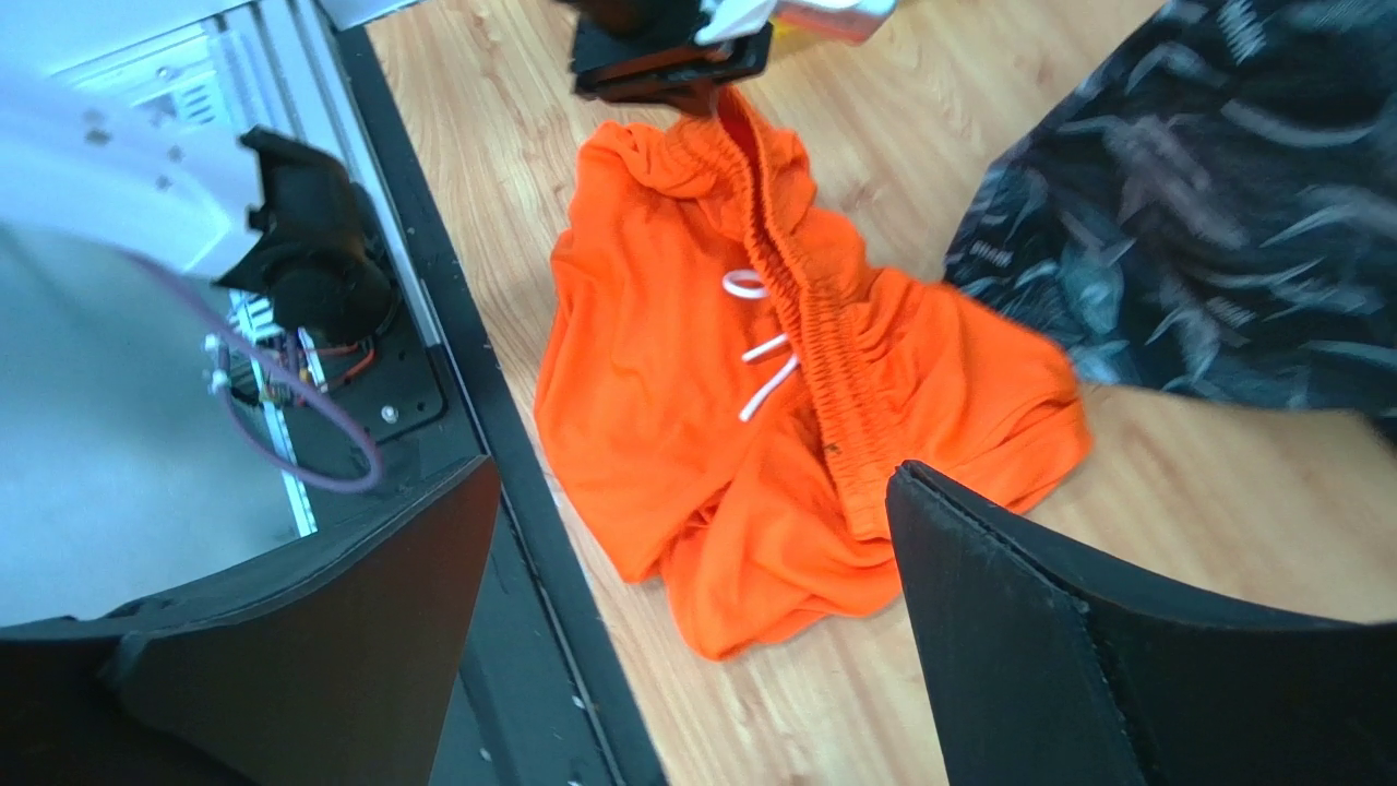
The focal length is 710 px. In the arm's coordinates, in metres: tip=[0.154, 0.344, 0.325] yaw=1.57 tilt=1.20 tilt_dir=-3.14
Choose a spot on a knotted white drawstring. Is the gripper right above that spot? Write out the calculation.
Knotted white drawstring: pixel (739, 280)
Spot straight below the gripper: (701, 565)
Error right in the picture ≈ 0.027 m
Error up in the picture ≈ 0.184 m
Picture right, in the arm's axes = (cos(yaw), sin(yaw)) = (cos(1.57), sin(1.57)) = (0.001, 1.000)
Picture up, in the arm's axes = (-sin(yaw), cos(yaw)) = (-1.000, 0.001)
Move = error right × picture right + error up × picture up = 0.027 × (0.001, 1.000) + 0.184 × (-1.000, 0.001) = (-0.184, 0.027) m
Target = tip + move = (0.154, 0.344) + (-0.184, 0.027) = (-0.030, 0.371) m
Length of the move = √((-0.184)² + 0.027²) = 0.186 m
Lined up (within 0.02 m)? 0.186 ≥ 0.02, so no
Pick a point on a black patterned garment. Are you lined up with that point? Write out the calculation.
Black patterned garment: pixel (1175, 236)
Spot straight below the gripper: (701, 565)
Error right in the picture ≈ 0.251 m
Error up in the picture ≈ 0.158 m
Picture right, in the arm's axes = (cos(yaw), sin(yaw)) = (cos(1.57), sin(1.57)) = (0.001, 1.000)
Picture up, in the arm's axes = (-sin(yaw), cos(yaw)) = (-1.000, 0.001)
Move = error right × picture right + error up × picture up = 0.251 × (0.001, 1.000) + 0.158 × (-1.000, 0.001) = (-0.158, 0.251) m
Target = tip + move = (0.154, 0.344) + (-0.158, 0.251) = (-0.004, 0.595) m
Length of the move = √((-0.158)² + 0.251²) = 0.297 m
Lined up (within 0.02 m)? 0.297 ≥ 0.02, so no
